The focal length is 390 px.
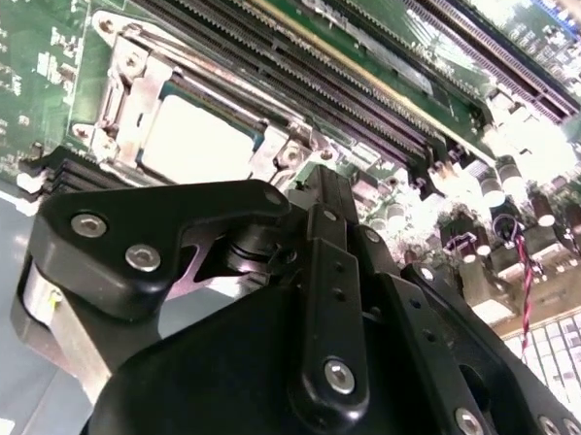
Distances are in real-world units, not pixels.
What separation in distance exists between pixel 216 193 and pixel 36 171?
0.117 metres

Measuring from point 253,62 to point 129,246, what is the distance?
0.280 feet

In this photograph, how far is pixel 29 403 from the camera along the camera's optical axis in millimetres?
165

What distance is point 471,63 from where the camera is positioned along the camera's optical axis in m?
0.126

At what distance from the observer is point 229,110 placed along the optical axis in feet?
0.488

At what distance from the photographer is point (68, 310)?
71 mm

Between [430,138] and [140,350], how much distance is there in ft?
0.406

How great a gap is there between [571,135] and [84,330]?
0.544ft

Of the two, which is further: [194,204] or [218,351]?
[194,204]

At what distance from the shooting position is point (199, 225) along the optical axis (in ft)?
0.298

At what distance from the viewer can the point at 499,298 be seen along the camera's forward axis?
0.176 meters

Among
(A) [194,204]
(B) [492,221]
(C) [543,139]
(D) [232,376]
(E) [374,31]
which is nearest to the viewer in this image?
(D) [232,376]

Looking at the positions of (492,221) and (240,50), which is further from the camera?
(492,221)

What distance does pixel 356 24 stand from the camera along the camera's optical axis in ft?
0.373

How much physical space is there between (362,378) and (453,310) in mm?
50

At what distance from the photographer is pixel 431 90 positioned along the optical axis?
11.8 cm

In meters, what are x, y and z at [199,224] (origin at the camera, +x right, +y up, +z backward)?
(-0.021, -0.002, -0.091)

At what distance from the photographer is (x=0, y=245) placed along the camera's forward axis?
0.624 ft

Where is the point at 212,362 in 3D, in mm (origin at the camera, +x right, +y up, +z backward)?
(-13, -24, -64)

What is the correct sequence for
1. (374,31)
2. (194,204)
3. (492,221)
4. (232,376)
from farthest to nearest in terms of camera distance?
(492,221), (374,31), (194,204), (232,376)

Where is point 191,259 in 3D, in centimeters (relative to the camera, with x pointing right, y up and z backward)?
(-2.5, -1.1, -10.0)

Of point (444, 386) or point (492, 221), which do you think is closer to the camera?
point (444, 386)

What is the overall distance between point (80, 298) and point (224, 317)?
27 millimetres
